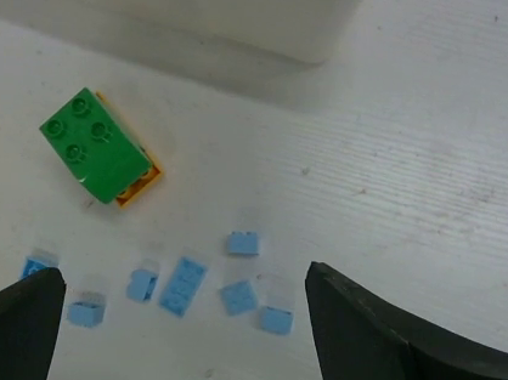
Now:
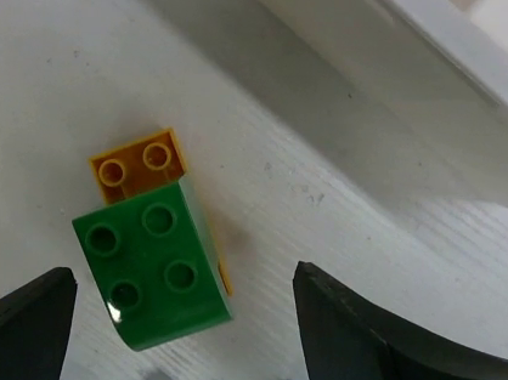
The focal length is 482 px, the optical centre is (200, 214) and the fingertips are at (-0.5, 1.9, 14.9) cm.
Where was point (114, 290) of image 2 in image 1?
[67, 150]
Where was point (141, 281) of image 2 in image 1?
[80, 141]
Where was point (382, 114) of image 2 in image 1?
[221, 43]
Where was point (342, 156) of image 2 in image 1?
[210, 76]
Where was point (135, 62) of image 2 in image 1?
[75, 75]
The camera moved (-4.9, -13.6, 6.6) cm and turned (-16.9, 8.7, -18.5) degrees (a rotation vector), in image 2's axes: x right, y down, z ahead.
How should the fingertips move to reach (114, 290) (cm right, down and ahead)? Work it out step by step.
Same point in image 1: (67, 150)
Lens distortion: small
With the camera's turn undone = (67, 150) rotated by (16.9, -8.7, 18.5) degrees = (24, -72)
Parallax in y = -72 − 290 = -362 px
Pixels from centre = -72 − 214 = -286 px
Depth = (focal length × move down − pixels from centre × move ahead) / parallax = (482 × (-13.6) − (-286) × 6.6) / (-362) = (-6555.2 − (-1887.6)) / (-362) = -4667.6 / (-362) = 12.9 cm
Right of the camera = (x − centre x) × depth / focal length = (114 − 200) × 12.9 / 482 = -2.3 cm
Down from the camera = (y − centre y) × depth / focal length = (290 − 214) × 12.9 / 482 = 2.0 cm
From the fingertips = (right, down, depth) − fingertips = (-2.3, 2.0, 12.9) − (-0.5, 1.9, 14.9) = (-1.8, 0.1, -2.0) cm
Would the fingertips close on that exact spot? maybe
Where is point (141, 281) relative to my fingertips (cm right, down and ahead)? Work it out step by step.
Same point in image 1: (80, 141)
Lens distortion: small
With the camera's turn undone = (80, 141) rotated by (16.9, -8.7, 18.5) degrees = (41, -77)
Parallax in y = -77 − 281 = -358 px
Pixels from centre = -77 − 214 = -291 px
Depth = (focal length × move down − pixels from centre × move ahead) / parallax = (482 × (-13.6) − (-291) × 6.6) / (-358) = (-6555.2 − (-1920.6)) / (-358) = -4634.6 / (-358) = 12.9 cm
Right of the camera = (x − centre x) × depth / focal length = (141 − 200) × 12.9 / 482 = -1.6 cm
Down from the camera = (y − centre y) × depth / focal length = (281 − 214) × 12.9 / 482 = 1.8 cm
From the fingertips = (right, down, depth) − fingertips = (-1.6, 1.8, 12.9) − (-0.5, 1.9, 14.9) = (-1.1, -0.1, -2.0) cm
Would the fingertips close on that exact spot? maybe
